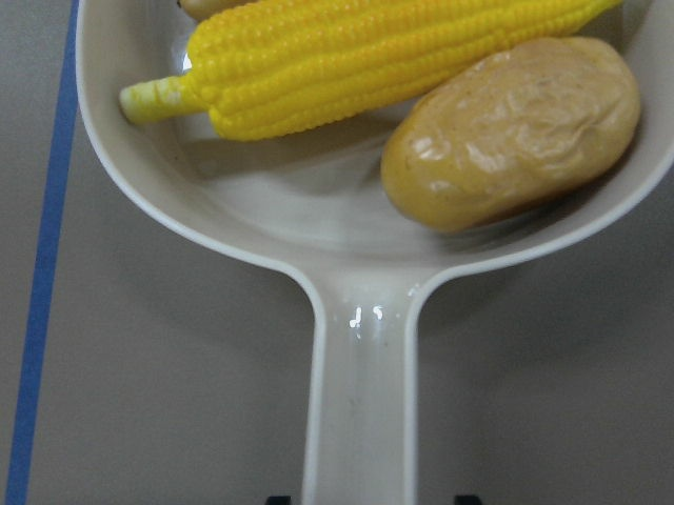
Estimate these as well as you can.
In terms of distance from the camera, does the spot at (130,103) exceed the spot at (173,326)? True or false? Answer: False.
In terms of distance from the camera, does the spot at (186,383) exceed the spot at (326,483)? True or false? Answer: True.
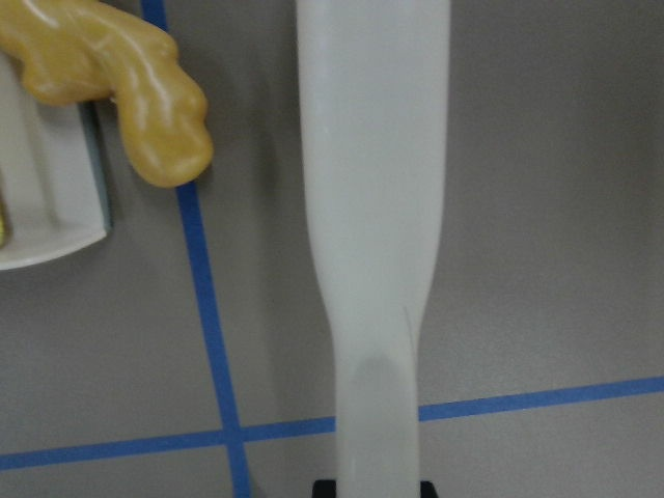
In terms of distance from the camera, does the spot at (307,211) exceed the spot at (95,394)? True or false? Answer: False.
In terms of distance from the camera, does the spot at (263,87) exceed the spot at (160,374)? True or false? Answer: False.
